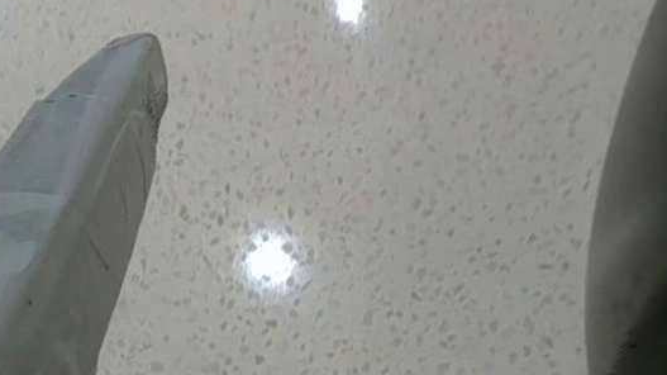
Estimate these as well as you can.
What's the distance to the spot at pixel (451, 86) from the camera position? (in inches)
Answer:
13.1in.
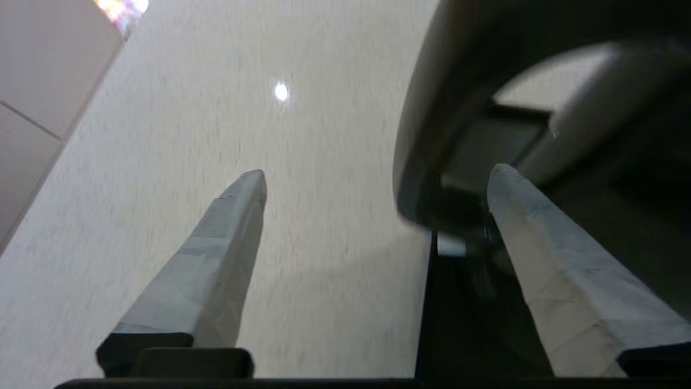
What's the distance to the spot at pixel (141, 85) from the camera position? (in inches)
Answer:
14.6in.
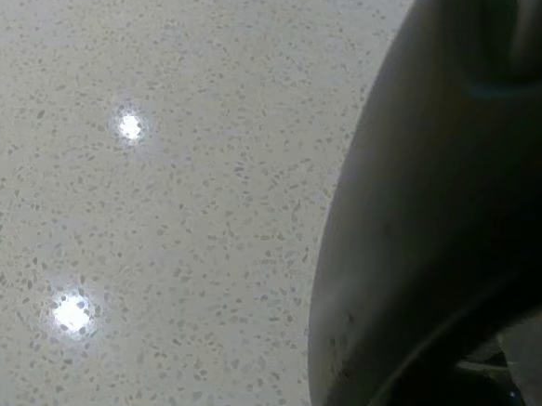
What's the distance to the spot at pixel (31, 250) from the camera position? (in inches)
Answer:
12.1in.
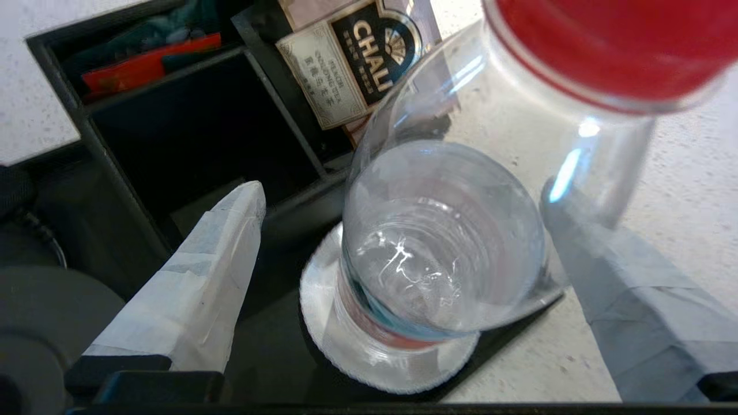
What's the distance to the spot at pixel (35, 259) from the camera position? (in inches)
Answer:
8.3in.
